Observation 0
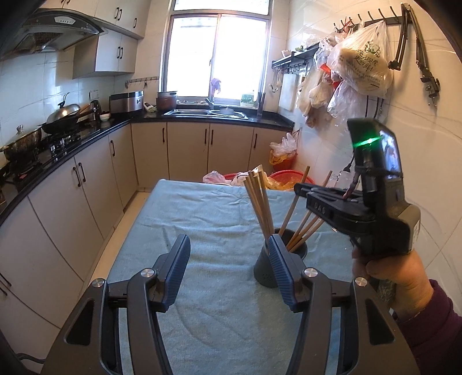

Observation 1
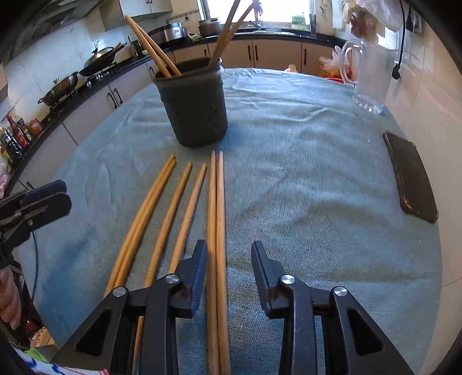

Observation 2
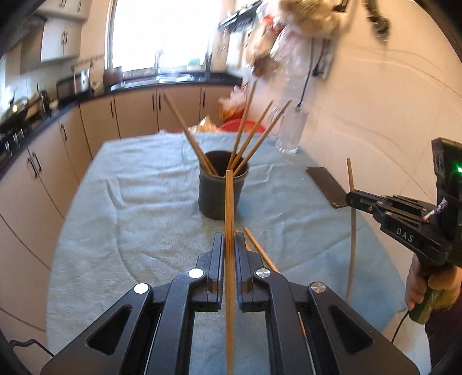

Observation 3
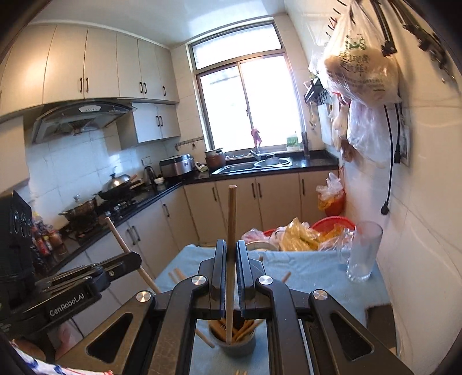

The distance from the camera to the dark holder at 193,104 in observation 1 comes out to 0.168 m.
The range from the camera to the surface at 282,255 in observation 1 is 0.132 m.
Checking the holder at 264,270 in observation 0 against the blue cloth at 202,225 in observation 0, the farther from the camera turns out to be the blue cloth.
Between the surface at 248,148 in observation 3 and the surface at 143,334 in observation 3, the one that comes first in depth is the surface at 143,334 in observation 3.
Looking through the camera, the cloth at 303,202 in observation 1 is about 0.155 m away.
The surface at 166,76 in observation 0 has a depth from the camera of 1.623 m.
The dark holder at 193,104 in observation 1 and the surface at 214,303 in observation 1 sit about 0.188 m from each other.
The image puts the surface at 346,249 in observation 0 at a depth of 0.412 m.
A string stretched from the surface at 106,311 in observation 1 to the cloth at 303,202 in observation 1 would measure 0.167 m.
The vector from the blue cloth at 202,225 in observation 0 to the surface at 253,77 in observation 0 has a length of 1.864 m.
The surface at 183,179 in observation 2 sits 0.393 m from the camera.
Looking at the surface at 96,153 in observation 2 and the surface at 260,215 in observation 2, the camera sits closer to the surface at 260,215 in observation 2.
